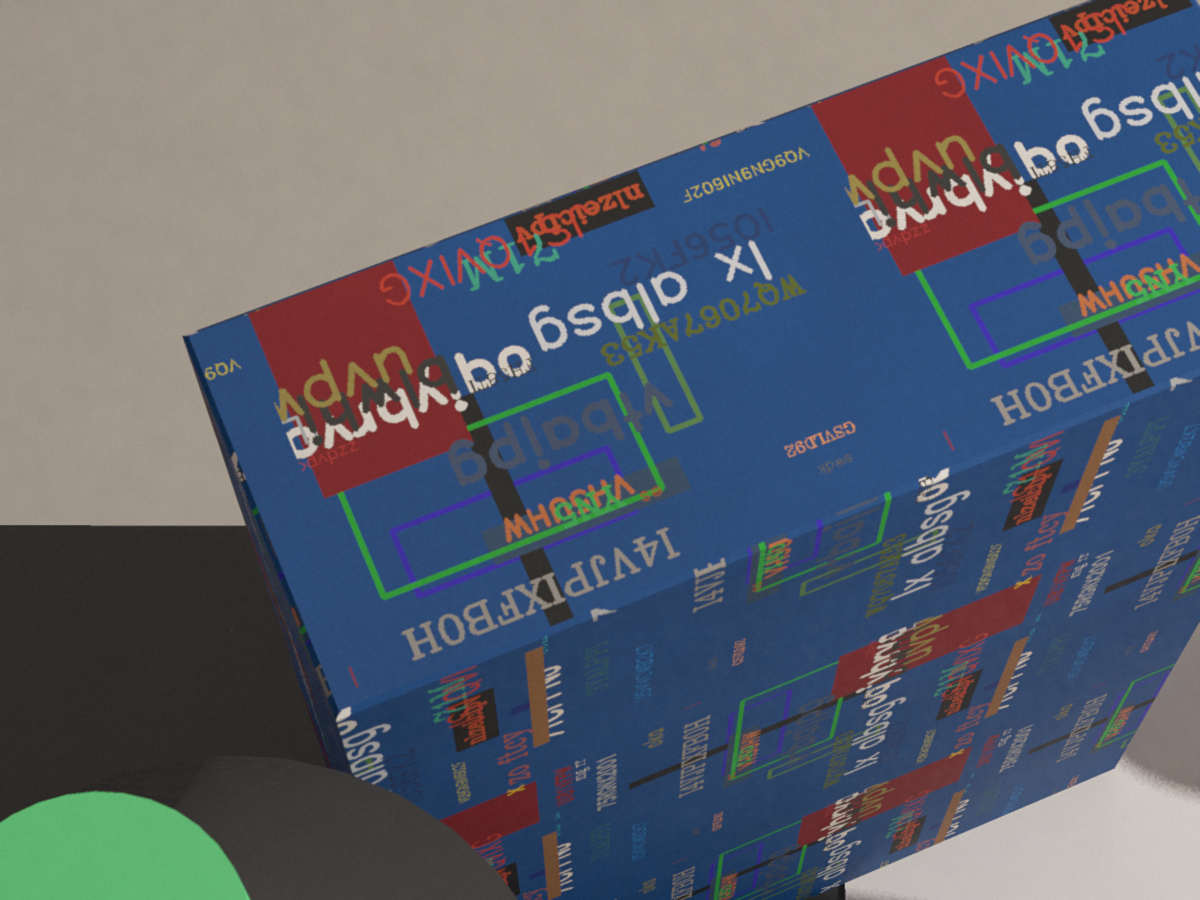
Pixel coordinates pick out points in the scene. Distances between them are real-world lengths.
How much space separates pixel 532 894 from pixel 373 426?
129 millimetres

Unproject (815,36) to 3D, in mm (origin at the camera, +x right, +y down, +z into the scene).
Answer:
(149, -285, 1758)

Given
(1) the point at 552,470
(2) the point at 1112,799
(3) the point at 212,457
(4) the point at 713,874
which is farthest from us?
(3) the point at 212,457

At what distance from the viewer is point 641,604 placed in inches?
13.53

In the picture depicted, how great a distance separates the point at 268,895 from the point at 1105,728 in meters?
0.293

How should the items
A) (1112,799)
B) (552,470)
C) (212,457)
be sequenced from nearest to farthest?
(552,470) → (1112,799) → (212,457)

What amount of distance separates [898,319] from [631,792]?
0.104 meters

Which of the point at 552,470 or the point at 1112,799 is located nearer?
the point at 552,470

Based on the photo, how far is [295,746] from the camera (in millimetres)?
561

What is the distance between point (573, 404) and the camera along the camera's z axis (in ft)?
1.159

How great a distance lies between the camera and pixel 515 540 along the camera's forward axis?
13.57 inches

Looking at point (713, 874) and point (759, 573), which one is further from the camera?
point (713, 874)

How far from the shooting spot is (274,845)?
0.901 feet

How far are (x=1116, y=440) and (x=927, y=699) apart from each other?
0.093 metres

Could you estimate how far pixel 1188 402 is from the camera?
36.3 cm

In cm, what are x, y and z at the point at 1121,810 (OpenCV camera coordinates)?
(11.3, 7.8, 55.3)

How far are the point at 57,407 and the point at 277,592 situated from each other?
1295 millimetres

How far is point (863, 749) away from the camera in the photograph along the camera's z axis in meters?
0.456

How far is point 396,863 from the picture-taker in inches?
11.46

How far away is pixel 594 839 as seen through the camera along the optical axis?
1.428ft

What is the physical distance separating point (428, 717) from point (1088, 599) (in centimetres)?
13.5

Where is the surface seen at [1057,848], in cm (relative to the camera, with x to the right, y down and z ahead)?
(9.9, 8.6, 54.9)
